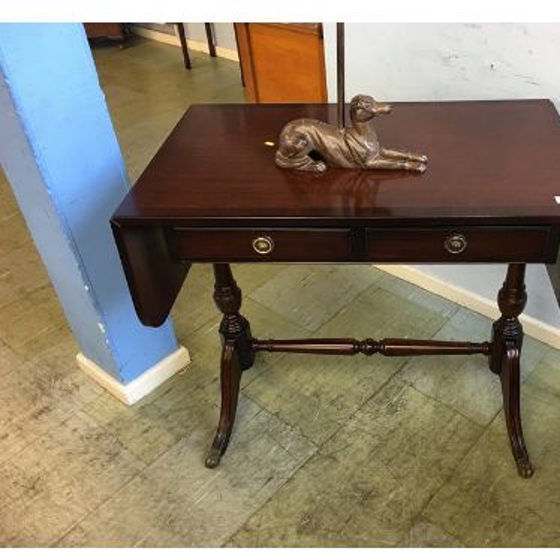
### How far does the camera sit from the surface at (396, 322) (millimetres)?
2678 mm.

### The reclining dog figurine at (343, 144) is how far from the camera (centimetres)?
183.3 cm.

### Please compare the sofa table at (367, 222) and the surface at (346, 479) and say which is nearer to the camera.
The sofa table at (367, 222).

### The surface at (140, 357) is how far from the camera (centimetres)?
241.1 cm.

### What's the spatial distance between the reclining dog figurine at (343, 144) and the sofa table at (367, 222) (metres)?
0.187 m.

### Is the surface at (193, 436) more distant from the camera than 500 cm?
No.

